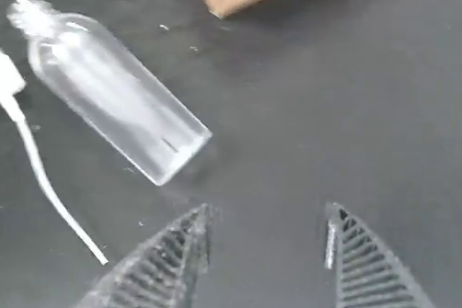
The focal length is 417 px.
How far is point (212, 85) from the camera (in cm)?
25.2
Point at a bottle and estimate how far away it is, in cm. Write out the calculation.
Location: (113, 88)
Edge pixels: (74, 111), (130, 51)
Size in pixels = √((130 - 74)² + (111 - 51)²) = 82 px
Actual size ≈ 4.6 cm
Distance from the camera = focal length · actual size / size in pixels = 417 · 4.6 / 82 = 23.4 cm
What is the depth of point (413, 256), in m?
0.28
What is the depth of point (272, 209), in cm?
26.2
